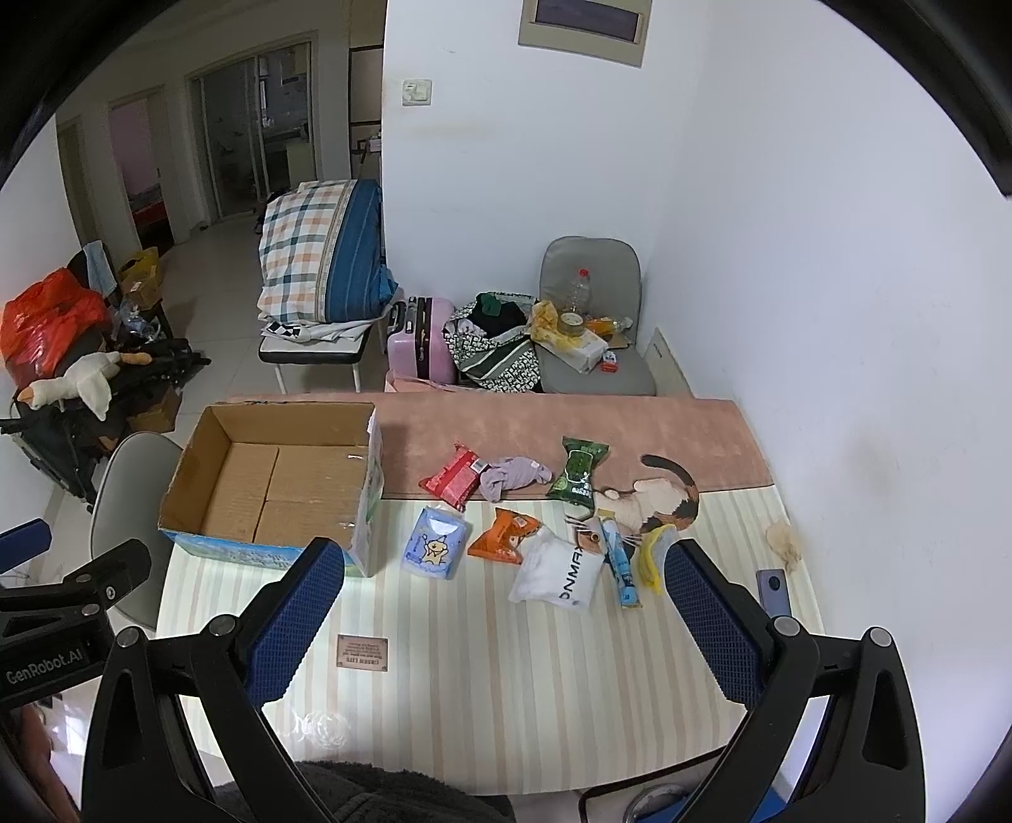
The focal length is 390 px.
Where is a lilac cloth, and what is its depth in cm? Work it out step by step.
Location: (513, 475)
Edges: (478, 488), (542, 464)
Size in pixels = √((542 - 478)² + (488 - 464)²) = 68 px
Real size ≈ 10.6 cm
Distance = focal length · real size / size in pixels = 390 · 10.6 / 68 = 60.8 cm
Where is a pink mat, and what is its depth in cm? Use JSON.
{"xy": [633, 437], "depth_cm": 69.5}
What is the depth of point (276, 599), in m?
0.073
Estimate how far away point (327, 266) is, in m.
1.107
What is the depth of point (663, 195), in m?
1.012
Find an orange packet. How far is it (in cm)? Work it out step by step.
Location: (505, 535)
Edges: (491, 561), (518, 512)
Size in pixels = √((518 - 491)² + (561 - 512)²) = 56 px
Real size ≈ 7.8 cm
Distance = focal length · real size / size in pixels = 390 · 7.8 / 56 = 54.3 cm
